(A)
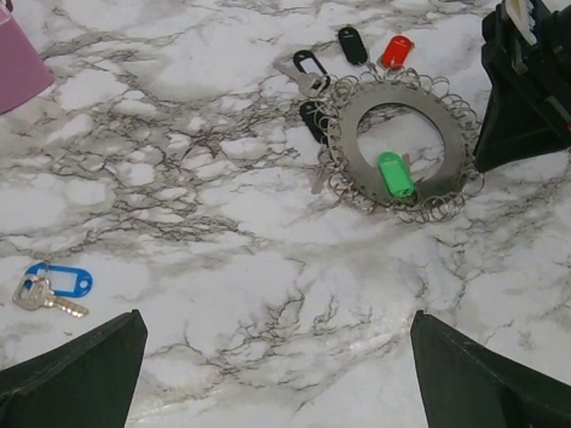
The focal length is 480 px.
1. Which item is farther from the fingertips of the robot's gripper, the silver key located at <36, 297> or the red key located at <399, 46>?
red key
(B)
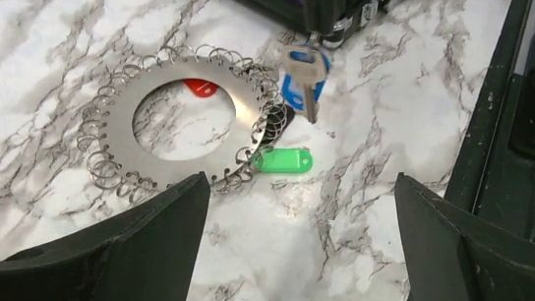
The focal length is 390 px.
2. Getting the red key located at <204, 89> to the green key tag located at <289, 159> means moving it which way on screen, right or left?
right
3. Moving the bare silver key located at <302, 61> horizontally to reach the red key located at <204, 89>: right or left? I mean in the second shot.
left
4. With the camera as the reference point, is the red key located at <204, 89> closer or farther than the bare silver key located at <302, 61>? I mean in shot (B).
farther
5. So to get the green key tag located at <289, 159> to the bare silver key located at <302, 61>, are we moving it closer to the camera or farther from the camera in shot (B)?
closer
